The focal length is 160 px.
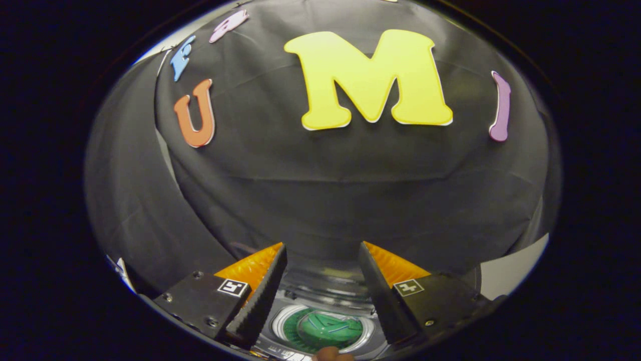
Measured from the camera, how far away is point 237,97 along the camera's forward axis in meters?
0.39

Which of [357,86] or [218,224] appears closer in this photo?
[357,86]

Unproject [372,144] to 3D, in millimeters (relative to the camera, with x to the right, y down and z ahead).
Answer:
(118, -110, 383)

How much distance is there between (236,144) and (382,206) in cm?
55.1

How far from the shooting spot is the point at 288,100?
14.42 inches

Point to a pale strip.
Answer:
[511,271]

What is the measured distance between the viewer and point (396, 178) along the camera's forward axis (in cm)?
41.8

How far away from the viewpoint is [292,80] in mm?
328

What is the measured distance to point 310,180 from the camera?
1.636ft

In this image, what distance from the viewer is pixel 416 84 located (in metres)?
0.26

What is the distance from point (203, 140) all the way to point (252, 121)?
1.038 ft

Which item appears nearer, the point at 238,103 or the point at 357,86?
the point at 357,86

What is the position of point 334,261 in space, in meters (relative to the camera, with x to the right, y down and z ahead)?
(0.051, 0.476, 0.753)

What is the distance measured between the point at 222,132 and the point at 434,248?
1.05 meters

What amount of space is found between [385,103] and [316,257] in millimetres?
835

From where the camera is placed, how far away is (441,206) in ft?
1.38

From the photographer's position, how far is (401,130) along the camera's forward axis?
1.117 ft
